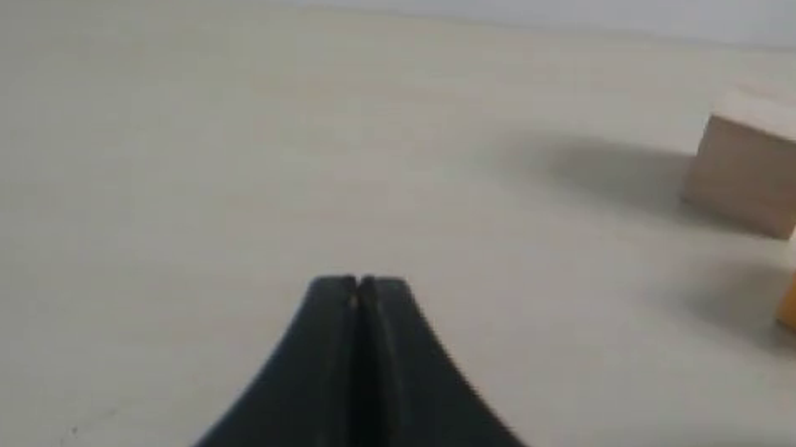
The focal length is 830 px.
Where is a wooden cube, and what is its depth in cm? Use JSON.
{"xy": [768, 145], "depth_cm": 44.1}
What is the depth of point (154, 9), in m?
0.658
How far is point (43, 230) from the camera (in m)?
0.419
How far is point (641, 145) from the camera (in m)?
0.532
